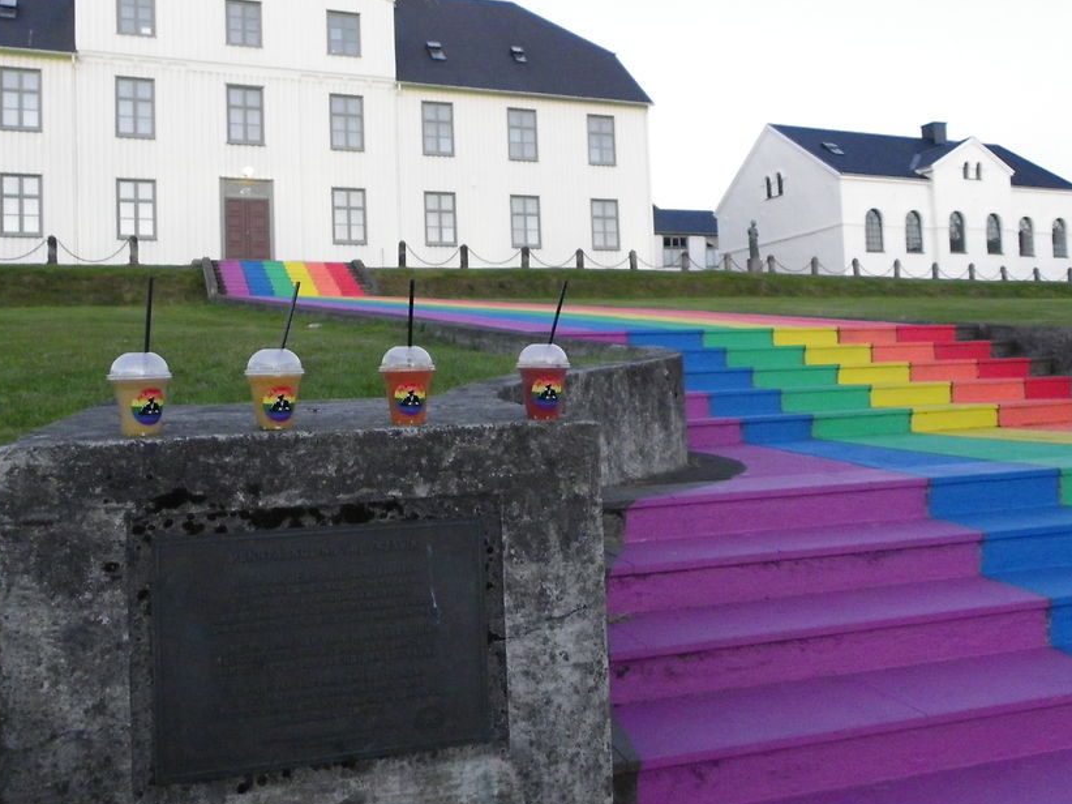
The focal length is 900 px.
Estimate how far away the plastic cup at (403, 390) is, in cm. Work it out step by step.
Endpoints: (405, 344), (405, 425)
Physical size ≈ 23.9 cm
Apparent size = 425 − 344 = 81 px
Depth = focal length × physical size ÷ apparent size = 900 × 23.9 ÷ 81 = 265.6 cm
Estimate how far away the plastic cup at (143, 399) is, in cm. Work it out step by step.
Endpoints: (139, 351), (139, 436)
Physical size ≈ 23.7 cm
Apparent size = 436 − 351 = 85 px
Depth = focal length × physical size ÷ apparent size = 900 × 23.7 ÷ 85 = 250.9 cm
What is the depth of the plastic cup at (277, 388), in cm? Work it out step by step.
Endpoints: (274, 348), (274, 429)
Physical size ≈ 23.5 cm
Apparent size = 429 − 348 = 81 px
Depth = focal length × physical size ÷ apparent size = 900 × 23.5 ÷ 81 = 261.1 cm
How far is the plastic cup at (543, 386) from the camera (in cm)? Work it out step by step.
Endpoints: (543, 343), (543, 420)
Physical size ≈ 23.6 cm
Apparent size = 420 − 343 = 77 px
Depth = focal length × physical size ÷ apparent size = 900 × 23.6 ÷ 77 = 275.8 cm
